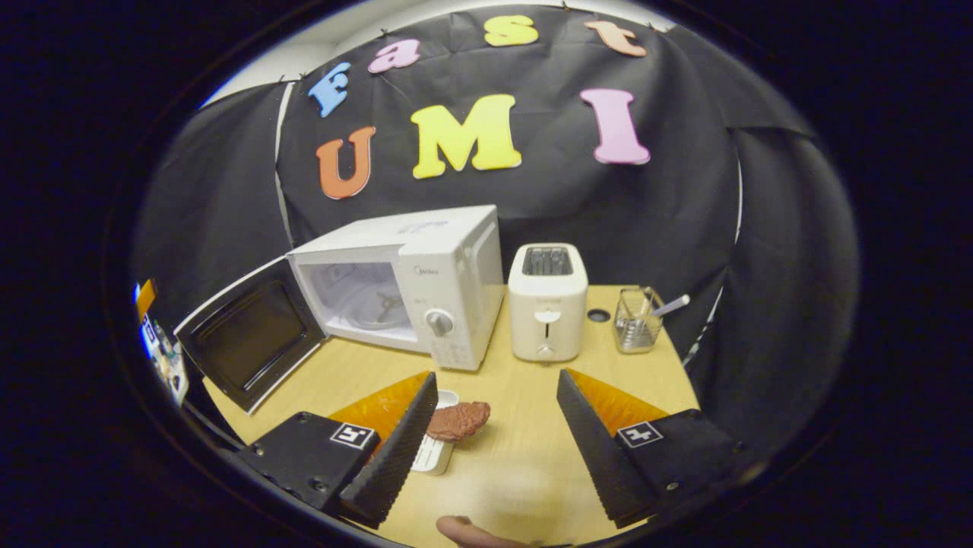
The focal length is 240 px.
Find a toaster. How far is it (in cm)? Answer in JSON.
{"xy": [545, 290], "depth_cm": 35.5}
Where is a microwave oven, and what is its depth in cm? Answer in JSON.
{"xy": [390, 284], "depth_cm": 66.4}
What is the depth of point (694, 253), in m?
0.590
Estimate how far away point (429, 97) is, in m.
0.566
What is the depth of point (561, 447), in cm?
23.9
